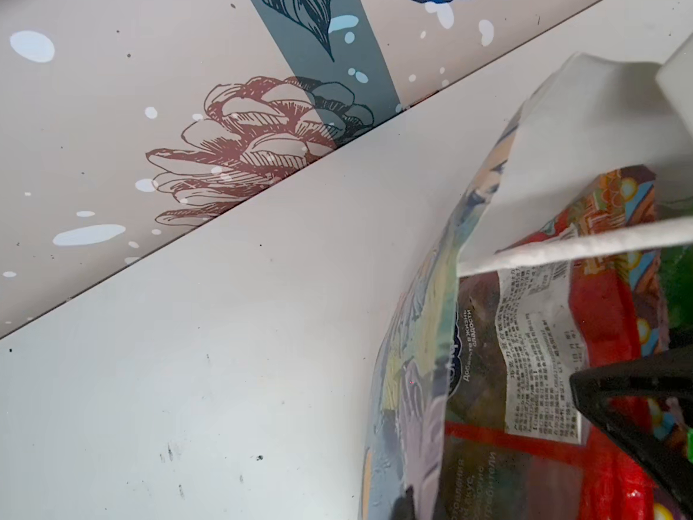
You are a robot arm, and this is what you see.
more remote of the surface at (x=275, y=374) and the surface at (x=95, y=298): the surface at (x=95, y=298)
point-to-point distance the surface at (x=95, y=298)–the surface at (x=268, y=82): 31.8 centimeters
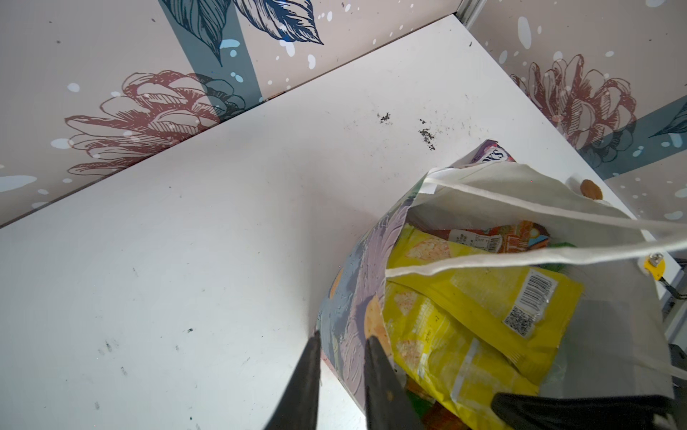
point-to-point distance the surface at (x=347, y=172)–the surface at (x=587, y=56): 53.6 centimeters
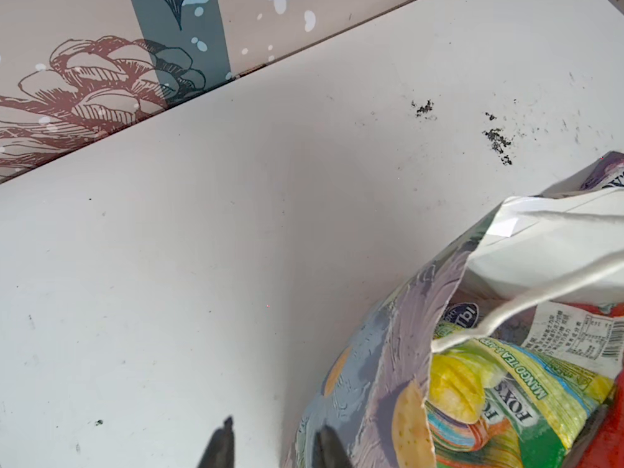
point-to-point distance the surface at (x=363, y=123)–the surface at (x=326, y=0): 15.2 centimeters
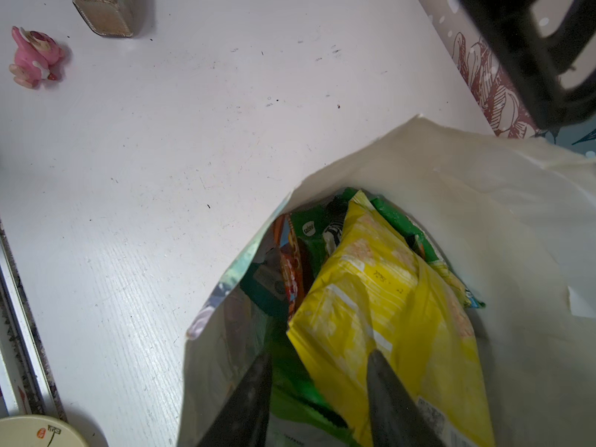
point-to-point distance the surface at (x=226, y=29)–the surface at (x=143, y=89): 15.4 centimeters
